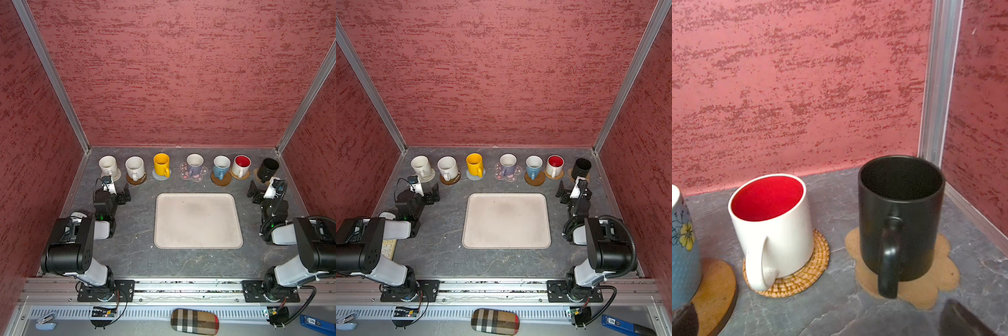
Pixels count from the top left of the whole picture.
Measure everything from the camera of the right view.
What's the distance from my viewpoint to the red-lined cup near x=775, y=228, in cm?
I'd estimate 23.8 centimeters.
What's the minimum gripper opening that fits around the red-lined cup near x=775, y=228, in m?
0.076 meters wide.
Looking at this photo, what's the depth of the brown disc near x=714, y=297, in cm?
Its depth is about 26.4 centimeters.
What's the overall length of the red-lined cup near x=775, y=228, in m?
Around 0.112 meters long.
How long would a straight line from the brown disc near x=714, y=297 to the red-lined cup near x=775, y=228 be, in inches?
It comes to 4.1 inches.
